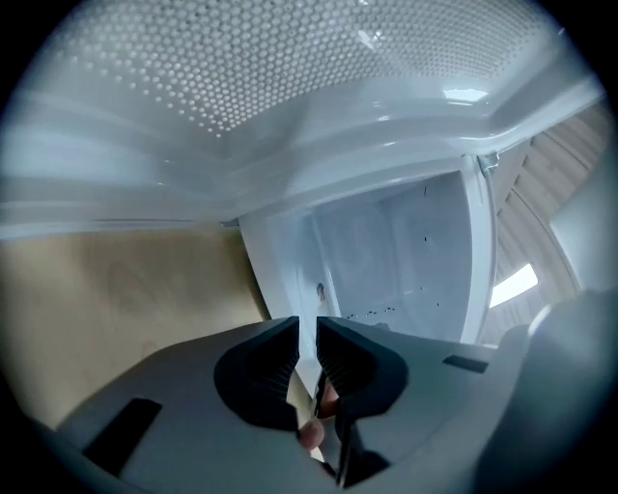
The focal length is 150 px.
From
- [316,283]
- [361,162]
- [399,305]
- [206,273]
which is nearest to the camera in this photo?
[361,162]

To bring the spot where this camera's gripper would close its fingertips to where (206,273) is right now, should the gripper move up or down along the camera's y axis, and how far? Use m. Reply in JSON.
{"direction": "up", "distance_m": 0.030}

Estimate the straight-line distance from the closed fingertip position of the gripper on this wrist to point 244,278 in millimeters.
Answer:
90

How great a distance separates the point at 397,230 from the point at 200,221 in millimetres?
346

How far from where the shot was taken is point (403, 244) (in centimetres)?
29.2

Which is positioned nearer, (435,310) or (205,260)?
(205,260)

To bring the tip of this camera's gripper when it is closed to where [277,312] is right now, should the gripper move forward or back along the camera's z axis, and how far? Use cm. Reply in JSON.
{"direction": "forward", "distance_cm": 2.9}

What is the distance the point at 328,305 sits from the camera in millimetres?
296

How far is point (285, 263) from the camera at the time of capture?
14.8cm

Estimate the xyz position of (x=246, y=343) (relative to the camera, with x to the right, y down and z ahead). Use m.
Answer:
(-0.033, 0.050, 0.062)

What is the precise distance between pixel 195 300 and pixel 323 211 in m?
0.300

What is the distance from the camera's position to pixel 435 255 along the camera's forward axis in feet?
0.615

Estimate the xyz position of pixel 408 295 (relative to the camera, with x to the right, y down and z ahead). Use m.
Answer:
(0.232, 0.120, 0.298)

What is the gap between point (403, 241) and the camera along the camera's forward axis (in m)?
0.289

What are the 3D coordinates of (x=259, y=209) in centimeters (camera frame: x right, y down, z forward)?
(-4.4, -3.1, 11.9)

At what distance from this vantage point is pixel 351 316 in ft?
1.207

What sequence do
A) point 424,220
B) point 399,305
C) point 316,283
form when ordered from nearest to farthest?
1. point 424,220
2. point 316,283
3. point 399,305

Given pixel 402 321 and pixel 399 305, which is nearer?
pixel 402 321

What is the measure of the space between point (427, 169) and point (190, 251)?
0.190 meters

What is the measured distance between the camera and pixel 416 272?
0.858 feet

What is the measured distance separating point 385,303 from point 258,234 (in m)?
0.388

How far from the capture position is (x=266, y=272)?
13.3cm

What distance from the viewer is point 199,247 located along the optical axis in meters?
0.103

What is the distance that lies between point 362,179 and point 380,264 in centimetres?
31.9

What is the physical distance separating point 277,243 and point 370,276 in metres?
0.313

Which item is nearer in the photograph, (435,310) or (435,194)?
(435,194)

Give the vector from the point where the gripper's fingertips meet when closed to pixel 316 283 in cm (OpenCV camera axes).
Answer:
(0.1, 1.7, 15.4)
